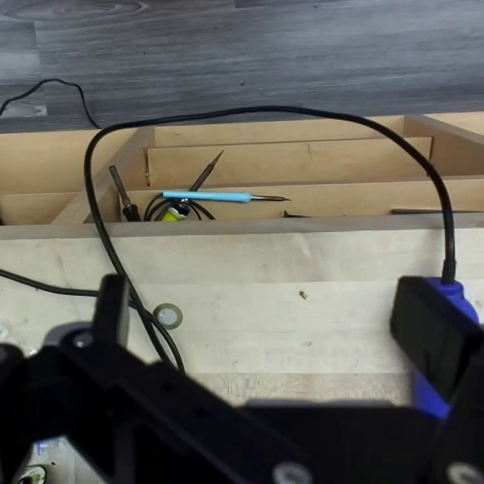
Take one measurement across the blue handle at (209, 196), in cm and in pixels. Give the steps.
True span ≈ 12.5 cm
Opposite edges: (162, 195), (251, 197)
Span in pixels = √((251 − 162)² + (197 − 195)²) = 89 px
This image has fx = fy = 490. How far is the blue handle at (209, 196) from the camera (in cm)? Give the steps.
Depth = focal length × true span ÷ span in pixels = 490 × 12.5 ÷ 89 = 68.8 cm
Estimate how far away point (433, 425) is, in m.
0.092
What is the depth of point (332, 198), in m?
0.699
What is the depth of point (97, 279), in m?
0.429
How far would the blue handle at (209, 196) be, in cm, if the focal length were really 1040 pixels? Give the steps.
Depth = focal length × true span ÷ span in pixels = 1040 × 12.5 ÷ 89 = 146.1 cm
